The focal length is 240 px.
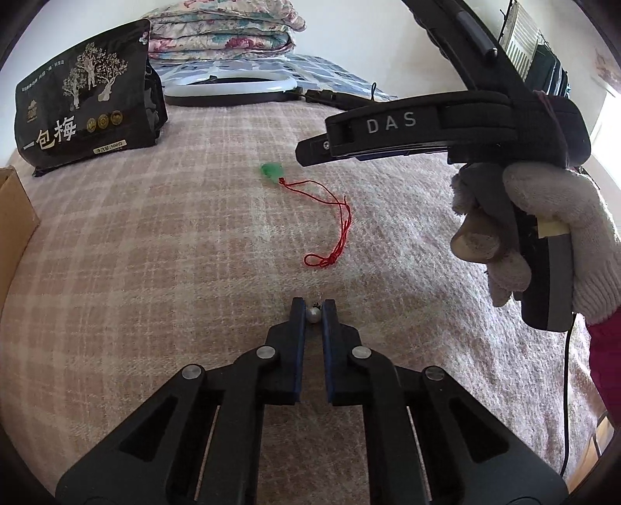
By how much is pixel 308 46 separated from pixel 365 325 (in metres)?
1.611

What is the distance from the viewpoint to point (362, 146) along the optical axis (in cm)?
9.7

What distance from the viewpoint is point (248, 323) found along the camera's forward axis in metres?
0.114

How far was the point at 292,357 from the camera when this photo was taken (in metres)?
0.080

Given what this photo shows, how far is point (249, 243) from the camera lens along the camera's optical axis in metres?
0.145

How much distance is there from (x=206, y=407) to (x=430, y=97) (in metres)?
0.136

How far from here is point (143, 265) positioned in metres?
0.119

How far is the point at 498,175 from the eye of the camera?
0.296ft

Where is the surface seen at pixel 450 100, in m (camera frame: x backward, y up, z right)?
(-0.067, 0.055, 0.053)

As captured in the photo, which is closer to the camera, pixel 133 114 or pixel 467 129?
pixel 467 129

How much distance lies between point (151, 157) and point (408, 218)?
0.251 meters

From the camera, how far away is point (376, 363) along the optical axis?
0.072m

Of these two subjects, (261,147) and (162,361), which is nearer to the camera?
(162,361)

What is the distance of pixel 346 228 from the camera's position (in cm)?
16.7

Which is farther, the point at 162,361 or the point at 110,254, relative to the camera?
the point at 110,254

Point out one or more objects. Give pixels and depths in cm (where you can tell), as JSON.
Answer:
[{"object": "green jade pendant", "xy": [273, 172], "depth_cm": 19.8}, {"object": "red cord", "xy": [342, 238]}, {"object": "pink plaid blanket", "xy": [155, 252], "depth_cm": 12.7}, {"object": "black snack bag", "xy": [85, 101]}, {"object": "small silver pearl bead", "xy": [312, 313], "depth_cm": 11.9}]

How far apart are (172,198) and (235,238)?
6.6 cm

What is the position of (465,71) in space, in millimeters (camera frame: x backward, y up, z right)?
(-69, 78, 69)
